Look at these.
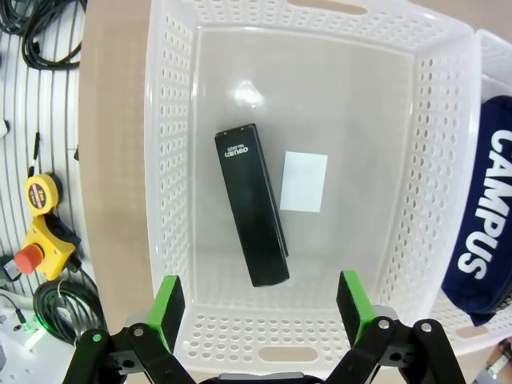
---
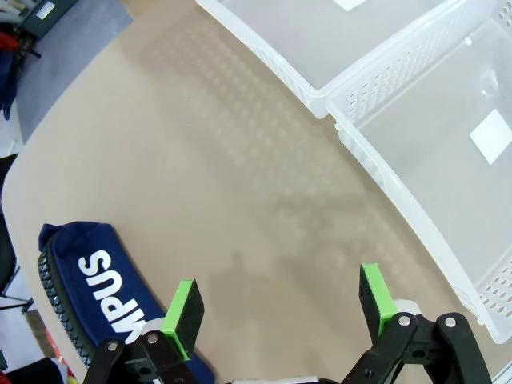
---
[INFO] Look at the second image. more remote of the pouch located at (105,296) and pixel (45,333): Pixel (45,333)
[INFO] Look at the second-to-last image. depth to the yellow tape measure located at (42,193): 35 centimetres
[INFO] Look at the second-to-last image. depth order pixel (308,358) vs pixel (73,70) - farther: Pixel (73,70)
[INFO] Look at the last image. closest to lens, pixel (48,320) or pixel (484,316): Pixel (484,316)
